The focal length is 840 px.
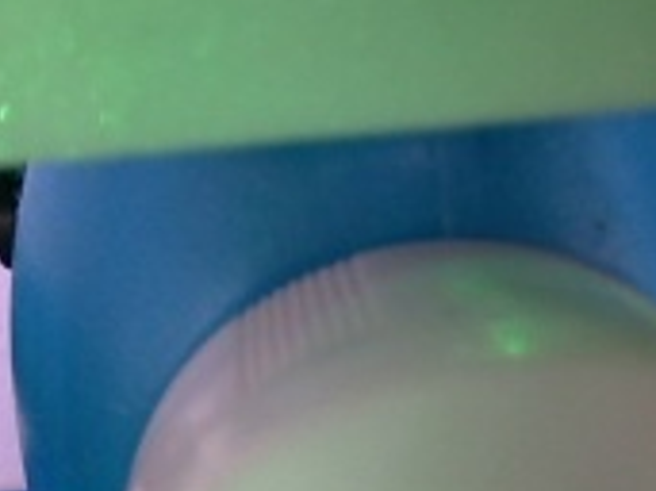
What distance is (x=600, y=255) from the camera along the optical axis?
6.6 centimetres

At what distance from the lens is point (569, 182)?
6.4cm

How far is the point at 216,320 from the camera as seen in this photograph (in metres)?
0.063

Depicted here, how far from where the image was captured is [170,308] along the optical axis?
0.063m

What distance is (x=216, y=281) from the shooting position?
0.062 meters

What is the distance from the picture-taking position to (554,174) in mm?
64

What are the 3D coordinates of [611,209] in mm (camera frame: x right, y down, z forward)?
(21, -3, 66)

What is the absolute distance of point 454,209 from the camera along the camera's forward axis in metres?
0.063

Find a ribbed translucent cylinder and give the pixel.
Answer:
[538, 489]

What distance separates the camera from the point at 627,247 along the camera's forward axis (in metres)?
0.067
